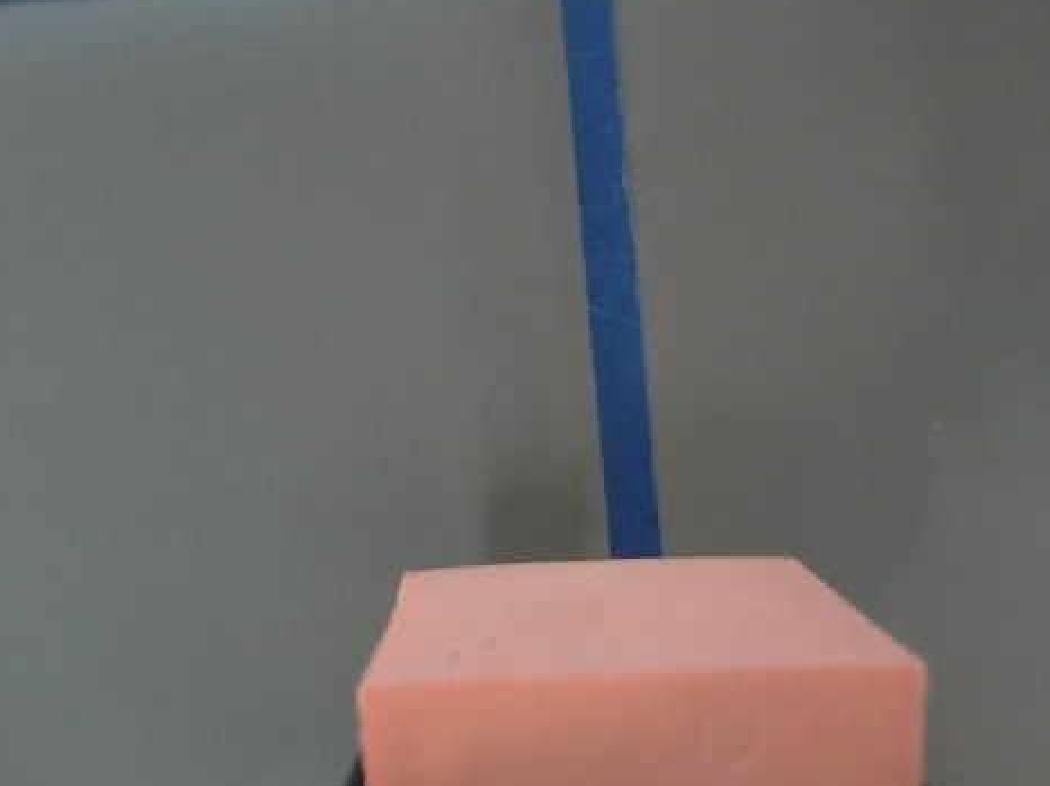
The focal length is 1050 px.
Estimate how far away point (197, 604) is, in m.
0.200
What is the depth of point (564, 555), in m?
0.198
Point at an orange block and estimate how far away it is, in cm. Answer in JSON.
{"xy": [629, 733], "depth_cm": 11.3}
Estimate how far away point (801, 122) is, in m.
0.194
